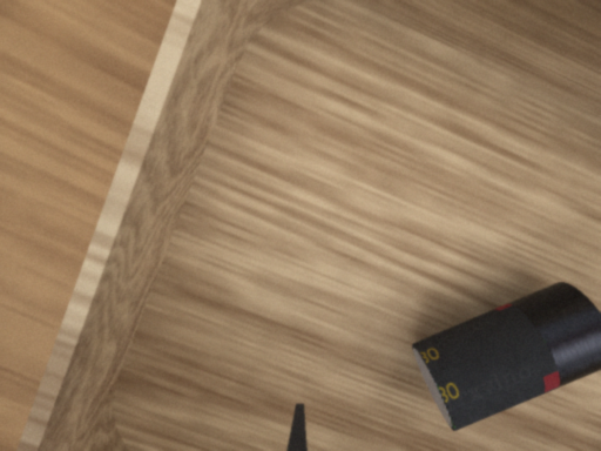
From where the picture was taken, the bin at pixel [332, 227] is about 17 cm away.
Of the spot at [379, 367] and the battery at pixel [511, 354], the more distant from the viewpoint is the spot at [379, 367].
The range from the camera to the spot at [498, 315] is 16 cm.
